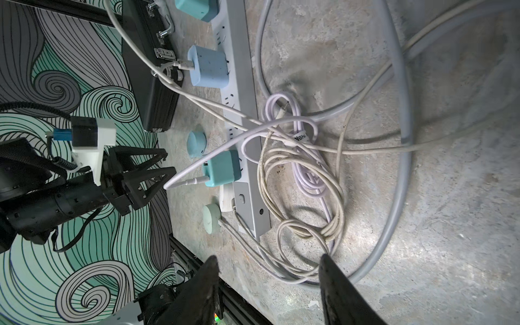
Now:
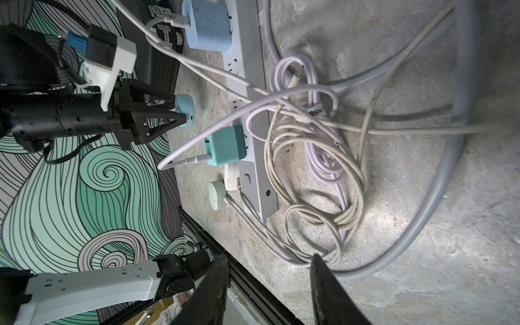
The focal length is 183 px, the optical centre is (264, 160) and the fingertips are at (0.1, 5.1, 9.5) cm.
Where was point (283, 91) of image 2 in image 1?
[273, 121]
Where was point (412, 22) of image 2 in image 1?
[367, 71]
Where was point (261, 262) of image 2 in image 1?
[255, 285]
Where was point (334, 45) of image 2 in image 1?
[312, 85]
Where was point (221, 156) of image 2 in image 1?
[219, 178]
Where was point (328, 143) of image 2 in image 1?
[312, 163]
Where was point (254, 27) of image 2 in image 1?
[247, 69]
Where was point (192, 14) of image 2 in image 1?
[196, 60]
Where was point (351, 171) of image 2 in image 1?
[332, 186]
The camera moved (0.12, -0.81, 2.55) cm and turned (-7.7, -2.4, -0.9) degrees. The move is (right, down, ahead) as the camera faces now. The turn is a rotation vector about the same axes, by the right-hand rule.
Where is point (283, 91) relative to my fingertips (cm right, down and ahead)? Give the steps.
Same point in image 1: (273, 121)
Lens distortion: small
With the camera's turn undone = (273, 121) rotated by (7.7, 2.4, 0.9) degrees = (282, 94)
Disparity in y = 94 - 91 = 3 px, too small to triangulate
Depth by eye ≈ 14.3 cm
Right of the camera ≈ 1.5 cm
Down from the camera ≈ -5.1 cm
Offset = (right, down, depth) - fingertips = (1.5, -5.1, 14.3) - (0.1, 5.1, 9.5) = (1.4, -10.2, 4.8) cm
Is that point where the fingertips would close? no
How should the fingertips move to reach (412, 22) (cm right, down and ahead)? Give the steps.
Same point in image 1: (367, 71)
Lens distortion: small
With the camera's turn undone = (367, 71) rotated by (7.7, 2.4, 0.9) degrees = (388, 37)
Disparity in x = 388 - 412 = -24 px
Pixels from centre = 388 - 264 = 124 px
Depth = (focal length × move right - pixels from centre × move ahead) / disparity = (183 × 0.12 - 124 × 2.55) / (-24) = (21.96 - 316.2) / (-24) = -294.24 / (-24) = 12.3 cm
Right of the camera ≈ 10.0 cm
Down from the camera ≈ -8.7 cm
Offset = (right, down, depth) - fingertips = (10.0, -8.7, 12.3) - (0.1, 5.1, 9.5) = (9.9, -13.8, 2.8) cm
Is that point where the fingertips would close? no
